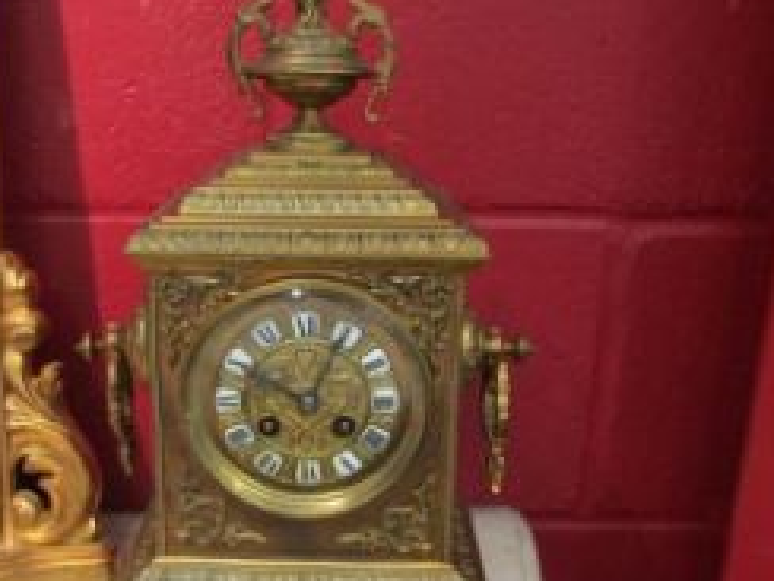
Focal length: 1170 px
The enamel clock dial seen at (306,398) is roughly 128 mm across.
